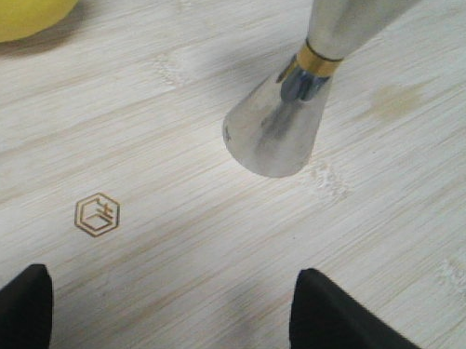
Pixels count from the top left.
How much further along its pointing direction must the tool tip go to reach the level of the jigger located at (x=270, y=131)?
0.079 meters ahead.

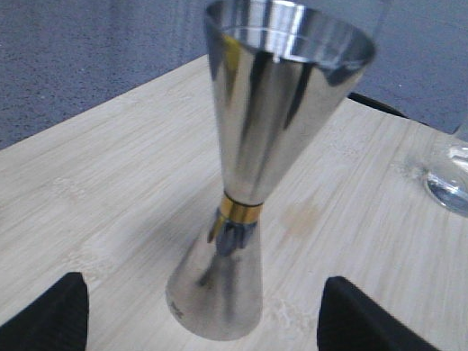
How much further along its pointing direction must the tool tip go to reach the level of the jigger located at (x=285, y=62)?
0.005 meters ahead.

